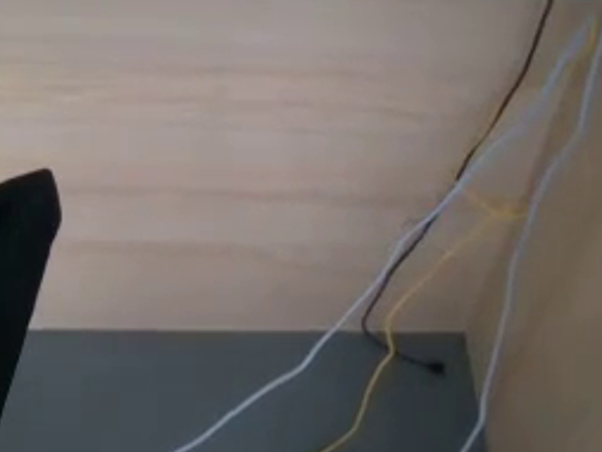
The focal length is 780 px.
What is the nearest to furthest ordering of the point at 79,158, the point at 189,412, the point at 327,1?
the point at 327,1 < the point at 79,158 < the point at 189,412

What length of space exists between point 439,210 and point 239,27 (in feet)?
1.24

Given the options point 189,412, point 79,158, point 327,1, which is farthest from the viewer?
point 189,412

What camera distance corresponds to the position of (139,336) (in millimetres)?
1264

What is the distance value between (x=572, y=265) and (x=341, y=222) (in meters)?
0.31

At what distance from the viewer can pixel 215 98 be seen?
3.065ft

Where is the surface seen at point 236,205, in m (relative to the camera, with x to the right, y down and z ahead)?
(-0.082, -0.024, 1.067)

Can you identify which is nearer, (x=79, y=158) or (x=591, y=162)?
(x=591, y=162)

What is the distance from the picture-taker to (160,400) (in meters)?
1.20

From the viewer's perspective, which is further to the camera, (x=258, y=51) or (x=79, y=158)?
(x=79, y=158)

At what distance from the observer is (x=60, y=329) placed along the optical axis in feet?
4.13

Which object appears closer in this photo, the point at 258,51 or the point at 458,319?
the point at 258,51

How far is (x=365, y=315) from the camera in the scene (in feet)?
4.09

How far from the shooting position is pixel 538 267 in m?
1.01

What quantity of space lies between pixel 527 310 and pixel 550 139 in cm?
22.8

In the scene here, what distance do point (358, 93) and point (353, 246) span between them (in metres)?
0.27

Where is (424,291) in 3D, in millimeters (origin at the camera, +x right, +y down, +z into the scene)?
(190, 102, 1209)

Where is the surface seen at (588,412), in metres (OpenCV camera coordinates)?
(0.318, 0.206, 0.876)

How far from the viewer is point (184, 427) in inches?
46.16

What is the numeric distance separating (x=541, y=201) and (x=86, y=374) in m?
0.71

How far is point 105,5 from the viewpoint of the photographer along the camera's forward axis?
84.1cm

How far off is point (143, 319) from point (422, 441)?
45.9cm

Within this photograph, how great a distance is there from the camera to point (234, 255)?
1138mm
